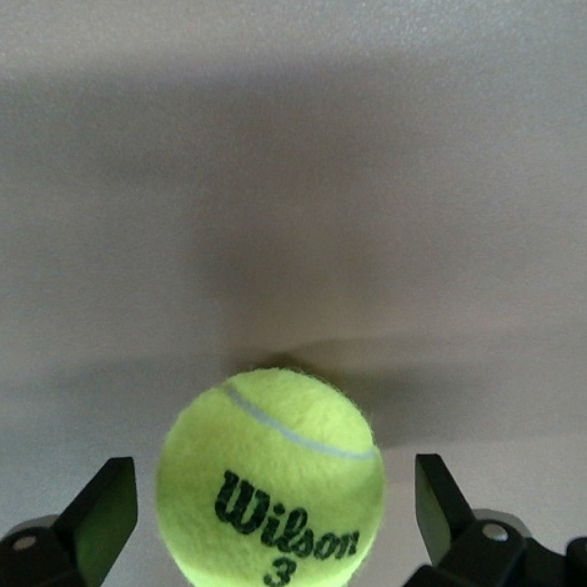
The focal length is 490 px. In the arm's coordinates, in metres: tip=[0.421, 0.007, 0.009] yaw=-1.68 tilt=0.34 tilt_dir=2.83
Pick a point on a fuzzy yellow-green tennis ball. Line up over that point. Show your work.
Fuzzy yellow-green tennis ball: pixel (272, 477)
Where the gripper would land: (281, 429)
Offset right in the image: about 0.004 m
Offset up in the image: about 0.028 m, ignoring height (the point only appears below the landing spot because of the viewpoint)
Image right, in the arm's axes = (cos(yaw), sin(yaw)) = (cos(-1.68), sin(-1.68)) = (-0.109, -0.994)
Image up, in the arm's axes = (-sin(yaw), cos(yaw)) = (0.994, -0.109)
Move = offset right * image right + offset up * image up = 0.004 * (-0.109, -0.994) + 0.028 * (0.994, -0.109) = (0.027, -0.007) m
Goal = tip + move = (0.421, 0.007) + (0.027, -0.007) = (0.448, 0.000) m
Length of the move = sqrt(0.027^2 + (-0.007)^2) = 0.028 m
Already lined up (within 0.02 m)? 0.028 >= 0.02, so no
